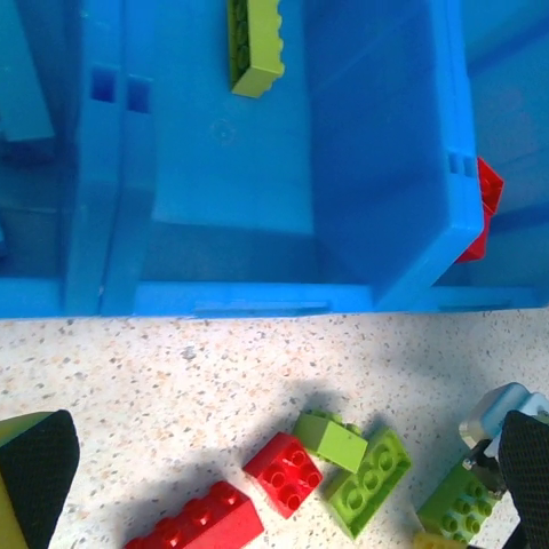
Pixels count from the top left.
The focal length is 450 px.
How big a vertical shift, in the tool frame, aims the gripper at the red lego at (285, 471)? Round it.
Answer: Shift 14 cm down to line up.
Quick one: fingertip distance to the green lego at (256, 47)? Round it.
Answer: The green lego at (256, 47) is 23 cm away.
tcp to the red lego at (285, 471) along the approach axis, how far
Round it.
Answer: That'd be 10 cm.
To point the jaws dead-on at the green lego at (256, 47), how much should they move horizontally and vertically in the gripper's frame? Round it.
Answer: Move the gripper 2 cm left and 7 cm up.
